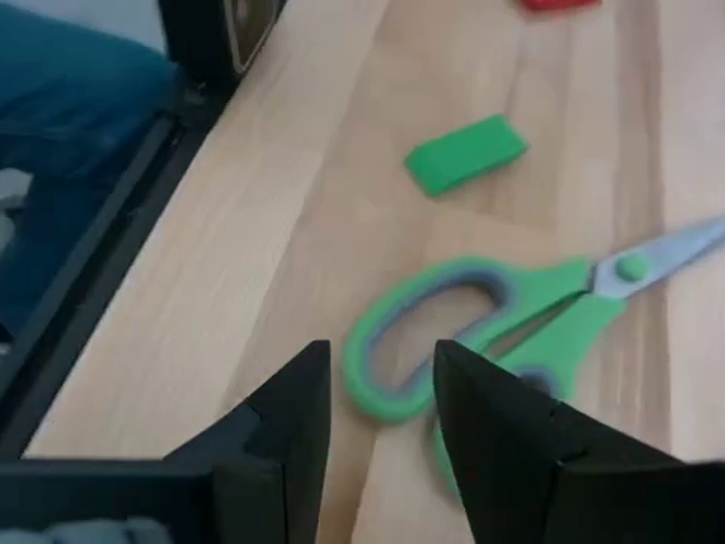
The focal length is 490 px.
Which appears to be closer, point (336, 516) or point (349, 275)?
point (336, 516)

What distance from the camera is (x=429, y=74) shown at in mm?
223

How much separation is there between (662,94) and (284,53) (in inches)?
7.21

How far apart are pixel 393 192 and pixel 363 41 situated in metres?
0.085

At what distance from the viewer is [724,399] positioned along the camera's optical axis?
6.83 inches

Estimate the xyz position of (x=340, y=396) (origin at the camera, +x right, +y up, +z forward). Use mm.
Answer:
(-7, -38, 149)

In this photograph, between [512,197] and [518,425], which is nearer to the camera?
[518,425]

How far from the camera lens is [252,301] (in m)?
0.158

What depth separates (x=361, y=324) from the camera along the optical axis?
151 millimetres

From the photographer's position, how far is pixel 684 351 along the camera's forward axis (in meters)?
0.180

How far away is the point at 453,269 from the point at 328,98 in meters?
0.093

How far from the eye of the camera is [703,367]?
178 millimetres

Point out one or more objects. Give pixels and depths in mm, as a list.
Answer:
- green scissors [512,327]: 162 mm

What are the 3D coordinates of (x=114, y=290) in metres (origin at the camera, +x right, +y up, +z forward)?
(-0.079, -0.006, 0.150)

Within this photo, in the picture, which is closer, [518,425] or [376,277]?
[518,425]

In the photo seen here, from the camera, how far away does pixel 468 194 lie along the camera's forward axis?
0.195m

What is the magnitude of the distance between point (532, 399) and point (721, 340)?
0.496 feet

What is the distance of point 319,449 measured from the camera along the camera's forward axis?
0.083 meters
